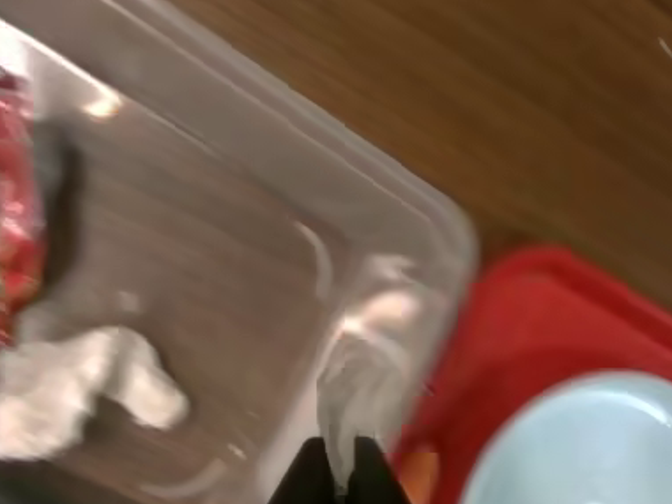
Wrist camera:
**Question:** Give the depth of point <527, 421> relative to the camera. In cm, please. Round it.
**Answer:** 29 centimetres

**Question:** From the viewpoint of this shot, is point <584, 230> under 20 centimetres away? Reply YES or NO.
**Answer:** NO

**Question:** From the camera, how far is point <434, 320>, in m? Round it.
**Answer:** 0.20 metres

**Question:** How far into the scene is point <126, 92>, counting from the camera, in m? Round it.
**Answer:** 0.27 metres

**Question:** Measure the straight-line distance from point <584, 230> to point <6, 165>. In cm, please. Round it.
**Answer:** 29 centimetres

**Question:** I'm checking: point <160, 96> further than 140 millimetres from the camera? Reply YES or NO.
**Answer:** YES

